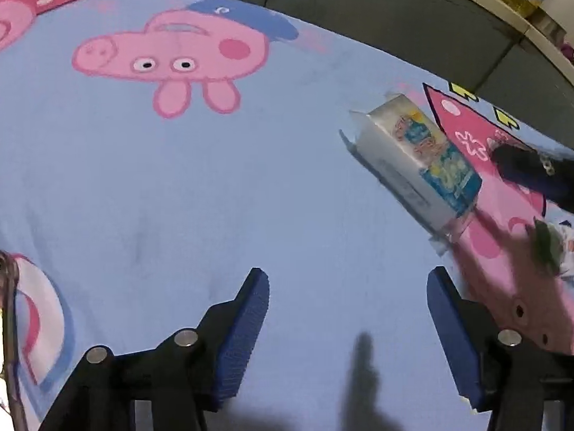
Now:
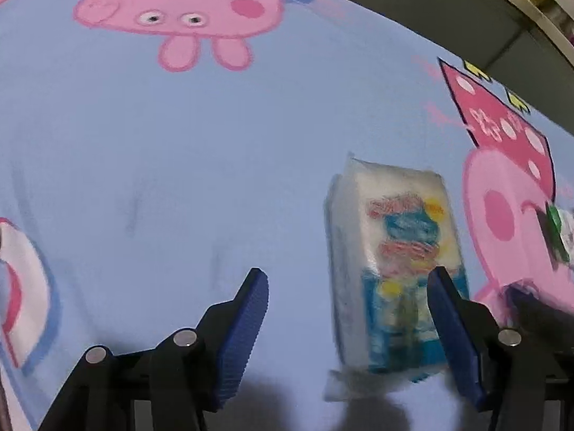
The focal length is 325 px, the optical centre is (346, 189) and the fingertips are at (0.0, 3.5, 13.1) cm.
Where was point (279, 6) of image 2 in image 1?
[265, 45]
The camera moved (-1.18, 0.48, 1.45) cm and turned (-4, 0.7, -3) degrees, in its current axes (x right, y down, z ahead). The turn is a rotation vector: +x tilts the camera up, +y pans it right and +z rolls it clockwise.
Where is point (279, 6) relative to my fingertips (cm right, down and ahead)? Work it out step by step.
Match in image 1: (265, 45)
Lens distortion: too large to triangulate
Depth by eye ≈ 25.9 cm
Right of the camera ≈ -6.2 cm
Down from the camera ≈ -16.8 cm
From the fingertips = (right, down, depth) - fingertips = (-6.2, -16.8, 25.9) - (0.0, 3.5, 13.1) = (-6.2, -20.3, 12.8) cm
Between the fingers? no
